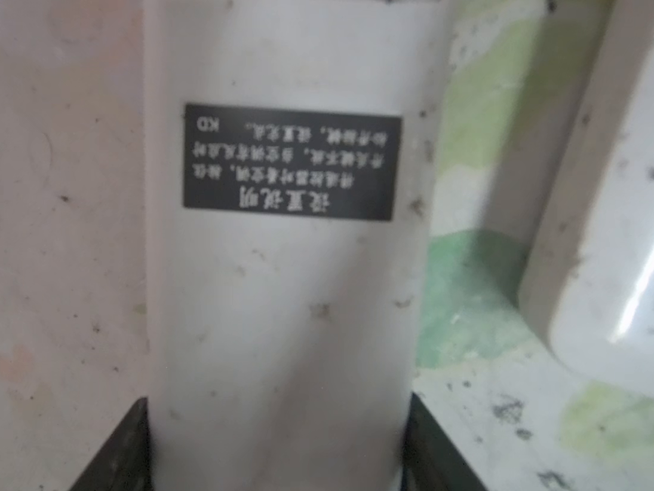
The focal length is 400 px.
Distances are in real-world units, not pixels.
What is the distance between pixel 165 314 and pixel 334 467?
44 millimetres

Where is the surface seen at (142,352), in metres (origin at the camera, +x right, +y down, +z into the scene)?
(-0.052, 0.027, 0.110)

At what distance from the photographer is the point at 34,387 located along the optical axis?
119mm

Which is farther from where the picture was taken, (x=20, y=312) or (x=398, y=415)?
(x=20, y=312)

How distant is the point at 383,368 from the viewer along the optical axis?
0.08 metres

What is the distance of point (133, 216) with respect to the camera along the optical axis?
9.8 cm

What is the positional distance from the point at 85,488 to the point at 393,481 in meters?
0.06

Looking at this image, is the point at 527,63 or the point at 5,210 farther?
the point at 5,210

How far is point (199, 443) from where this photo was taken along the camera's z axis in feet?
0.27

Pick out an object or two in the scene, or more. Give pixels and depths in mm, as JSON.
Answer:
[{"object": "slim white remote control", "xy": [285, 281], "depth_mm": 75}]

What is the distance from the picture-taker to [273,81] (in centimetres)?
6.6

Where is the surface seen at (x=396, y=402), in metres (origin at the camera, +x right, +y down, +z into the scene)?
(0.013, 0.028, 0.085)

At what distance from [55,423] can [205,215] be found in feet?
0.32

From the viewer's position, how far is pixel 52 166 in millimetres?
96

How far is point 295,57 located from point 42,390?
12.2 cm

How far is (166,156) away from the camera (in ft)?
0.23

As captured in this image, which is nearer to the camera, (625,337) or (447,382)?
(625,337)

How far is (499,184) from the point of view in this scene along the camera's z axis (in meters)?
0.09
